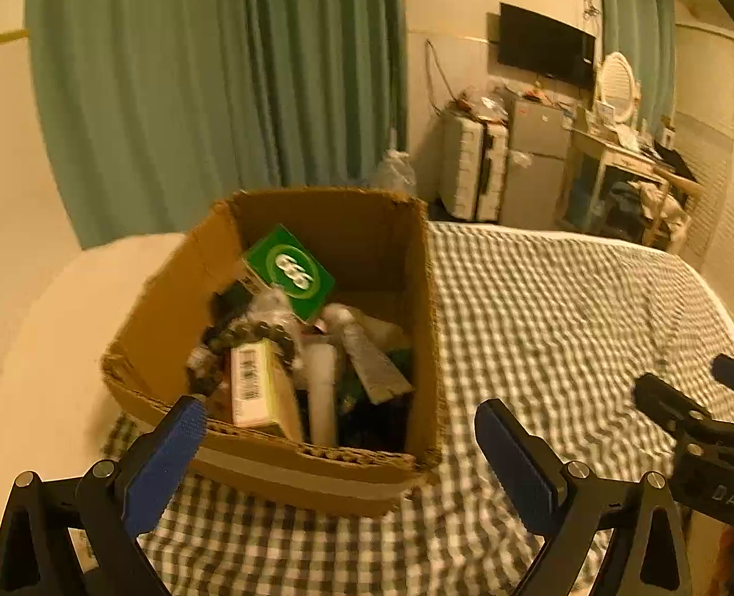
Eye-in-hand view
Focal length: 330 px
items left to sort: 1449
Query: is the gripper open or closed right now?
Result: the gripper is open, with its two jaws spread well apart.
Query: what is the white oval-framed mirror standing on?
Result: it's standing on the small dressing table at the back right.
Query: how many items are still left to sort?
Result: there are 1449 items left to sort.
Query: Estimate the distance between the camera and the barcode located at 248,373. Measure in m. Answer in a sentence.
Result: I'd estimate 0.181 m.
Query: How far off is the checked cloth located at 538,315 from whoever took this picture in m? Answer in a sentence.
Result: The checked cloth located at 538,315 sits about 0.410 m away.
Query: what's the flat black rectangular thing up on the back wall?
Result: it looks like a tv screen mounted on the wall.
